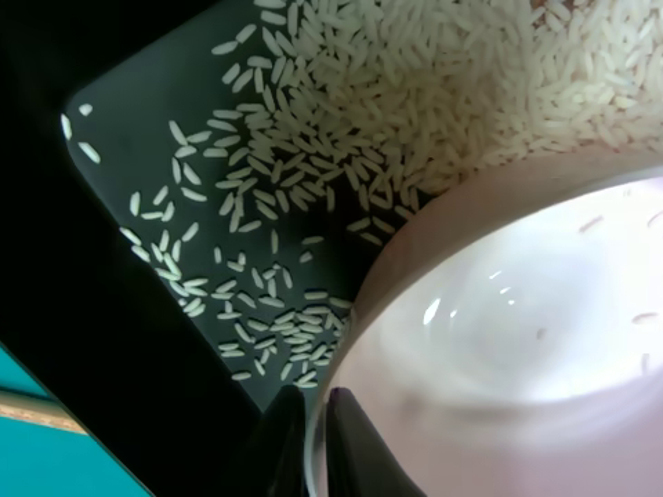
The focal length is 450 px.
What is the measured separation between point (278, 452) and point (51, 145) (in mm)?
91

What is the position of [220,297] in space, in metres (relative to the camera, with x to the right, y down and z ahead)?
(-0.032, 0.014, 0.127)

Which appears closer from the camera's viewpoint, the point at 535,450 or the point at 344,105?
the point at 344,105

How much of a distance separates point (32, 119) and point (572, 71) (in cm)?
12.4

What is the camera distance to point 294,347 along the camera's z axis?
0.14m

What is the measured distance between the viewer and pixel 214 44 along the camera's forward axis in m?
0.10

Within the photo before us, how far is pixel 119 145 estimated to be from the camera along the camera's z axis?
108 millimetres

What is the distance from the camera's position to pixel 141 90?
102mm

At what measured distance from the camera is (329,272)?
0.12 metres

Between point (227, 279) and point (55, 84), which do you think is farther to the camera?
point (227, 279)

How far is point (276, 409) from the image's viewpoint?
0.264 ft

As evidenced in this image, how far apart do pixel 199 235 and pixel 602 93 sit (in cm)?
10.3

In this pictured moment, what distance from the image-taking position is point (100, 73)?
0.10 metres

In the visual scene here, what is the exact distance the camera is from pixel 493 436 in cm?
13.5

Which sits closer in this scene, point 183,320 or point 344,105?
point 344,105

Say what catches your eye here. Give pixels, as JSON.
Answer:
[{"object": "pale pink bowl", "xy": [539, 332]}]

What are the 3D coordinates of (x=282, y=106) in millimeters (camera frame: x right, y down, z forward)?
(-12, -33, 104)

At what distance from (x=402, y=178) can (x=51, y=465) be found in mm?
164
